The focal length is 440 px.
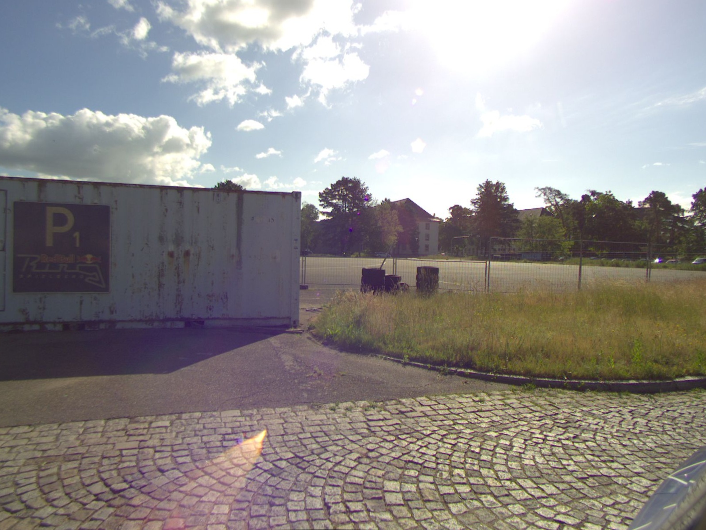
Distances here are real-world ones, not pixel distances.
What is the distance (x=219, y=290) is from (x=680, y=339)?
7822 millimetres

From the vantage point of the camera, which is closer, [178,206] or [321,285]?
[178,206]

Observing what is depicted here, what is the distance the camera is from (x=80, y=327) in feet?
24.8

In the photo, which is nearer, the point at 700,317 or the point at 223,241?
the point at 223,241

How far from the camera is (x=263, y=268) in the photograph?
8.49 meters

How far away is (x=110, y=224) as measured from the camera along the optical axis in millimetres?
7587

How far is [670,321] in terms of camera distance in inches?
348

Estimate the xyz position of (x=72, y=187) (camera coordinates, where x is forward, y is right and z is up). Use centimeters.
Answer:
(741, -492, 131)

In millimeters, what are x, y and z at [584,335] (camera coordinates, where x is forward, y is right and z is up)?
(7141, 3644, -1066)

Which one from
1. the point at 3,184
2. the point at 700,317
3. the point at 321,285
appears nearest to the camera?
the point at 3,184

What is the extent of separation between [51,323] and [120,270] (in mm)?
1405

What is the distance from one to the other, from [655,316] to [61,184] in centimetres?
1177

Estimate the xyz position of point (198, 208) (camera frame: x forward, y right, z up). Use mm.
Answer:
(8052, -2895, 1023)

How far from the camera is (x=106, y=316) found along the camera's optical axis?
25.1 feet

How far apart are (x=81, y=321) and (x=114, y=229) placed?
5.52ft

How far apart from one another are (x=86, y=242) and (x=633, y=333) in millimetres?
9109

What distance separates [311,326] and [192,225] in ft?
9.67

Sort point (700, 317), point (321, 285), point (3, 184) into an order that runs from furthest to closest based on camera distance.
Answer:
point (321, 285)
point (700, 317)
point (3, 184)

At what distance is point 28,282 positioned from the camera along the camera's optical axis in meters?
7.18

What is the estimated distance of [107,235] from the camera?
24.8 feet

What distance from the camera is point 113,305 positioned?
7633 mm

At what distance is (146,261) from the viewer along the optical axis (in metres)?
7.82

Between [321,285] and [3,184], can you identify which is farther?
[321,285]
